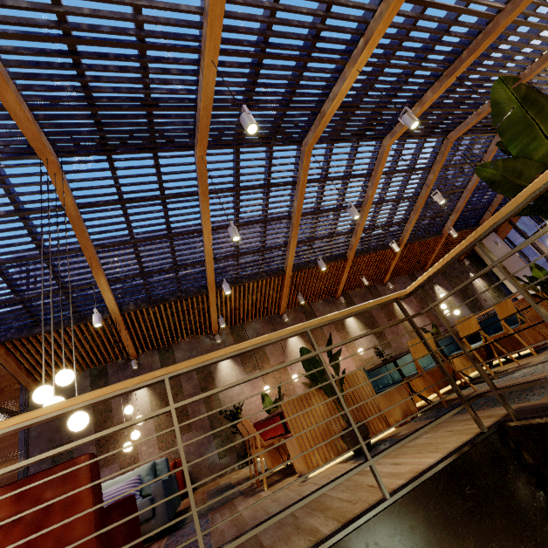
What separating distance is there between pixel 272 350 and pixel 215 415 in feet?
9.34

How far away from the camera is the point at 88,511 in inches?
51.7

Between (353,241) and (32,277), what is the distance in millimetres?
9264

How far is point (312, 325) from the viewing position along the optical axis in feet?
6.76

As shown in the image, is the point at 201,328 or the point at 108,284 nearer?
the point at 108,284

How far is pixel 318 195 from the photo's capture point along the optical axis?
8.36 meters

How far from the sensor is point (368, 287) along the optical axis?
41.7 feet

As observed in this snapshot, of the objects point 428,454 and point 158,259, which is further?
point 158,259

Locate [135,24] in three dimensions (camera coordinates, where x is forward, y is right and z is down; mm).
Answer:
(3659, -1806, -3251)

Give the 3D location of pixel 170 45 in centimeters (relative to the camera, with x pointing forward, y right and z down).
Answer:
(395, -146, -322)

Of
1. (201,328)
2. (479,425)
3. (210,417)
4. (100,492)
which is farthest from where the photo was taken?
(201,328)

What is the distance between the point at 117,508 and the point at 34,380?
8.82 meters

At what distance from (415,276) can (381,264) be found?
2.79 meters

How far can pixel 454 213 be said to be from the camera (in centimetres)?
1202

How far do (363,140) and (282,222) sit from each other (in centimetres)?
315

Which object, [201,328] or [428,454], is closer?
[428,454]

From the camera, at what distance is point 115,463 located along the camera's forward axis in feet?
24.8

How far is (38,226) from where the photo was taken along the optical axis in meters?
5.70

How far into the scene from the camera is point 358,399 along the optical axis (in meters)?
3.61

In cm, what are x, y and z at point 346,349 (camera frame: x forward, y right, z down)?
(1081, 283, 293)

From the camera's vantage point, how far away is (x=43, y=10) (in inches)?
125

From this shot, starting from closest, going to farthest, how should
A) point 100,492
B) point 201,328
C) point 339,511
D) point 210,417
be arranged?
point 100,492
point 339,511
point 210,417
point 201,328

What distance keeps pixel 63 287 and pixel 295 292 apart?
7.14 metres
